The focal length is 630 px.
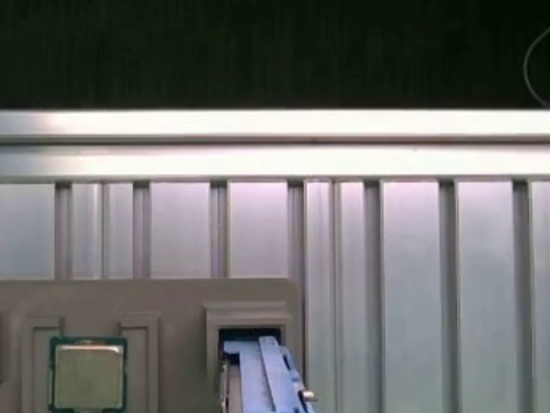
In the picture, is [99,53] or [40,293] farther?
[99,53]

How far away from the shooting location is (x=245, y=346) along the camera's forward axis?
0.253m

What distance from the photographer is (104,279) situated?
0.314 meters

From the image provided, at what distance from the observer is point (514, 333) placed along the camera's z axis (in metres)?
0.336

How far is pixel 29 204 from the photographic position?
0.313 m

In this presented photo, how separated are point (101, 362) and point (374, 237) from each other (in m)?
0.150

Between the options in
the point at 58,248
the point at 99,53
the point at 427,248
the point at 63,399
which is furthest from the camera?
the point at 99,53

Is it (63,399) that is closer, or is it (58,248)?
(63,399)

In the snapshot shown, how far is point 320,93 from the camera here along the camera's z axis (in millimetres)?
1160

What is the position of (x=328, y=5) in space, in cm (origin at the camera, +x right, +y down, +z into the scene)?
(9.7, -36.9, 117.1)

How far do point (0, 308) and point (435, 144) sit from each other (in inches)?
9.30

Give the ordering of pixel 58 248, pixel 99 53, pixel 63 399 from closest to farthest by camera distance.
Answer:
pixel 63 399 → pixel 58 248 → pixel 99 53

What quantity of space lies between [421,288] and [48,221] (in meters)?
0.194

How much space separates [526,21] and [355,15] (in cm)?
32.3

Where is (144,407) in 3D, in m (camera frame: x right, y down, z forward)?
(-0.063, 0.096, 0.299)

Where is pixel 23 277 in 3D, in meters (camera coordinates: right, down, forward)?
(-0.127, 0.036, 0.311)

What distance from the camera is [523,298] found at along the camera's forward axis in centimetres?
33.8

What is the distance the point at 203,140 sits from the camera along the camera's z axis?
1.064 ft

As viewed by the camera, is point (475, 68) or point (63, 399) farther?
point (475, 68)

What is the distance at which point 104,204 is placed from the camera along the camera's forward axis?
0.317m

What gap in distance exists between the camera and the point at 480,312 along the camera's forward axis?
0.335m

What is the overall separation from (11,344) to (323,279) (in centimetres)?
15.8

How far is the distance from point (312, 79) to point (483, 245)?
86.2 centimetres
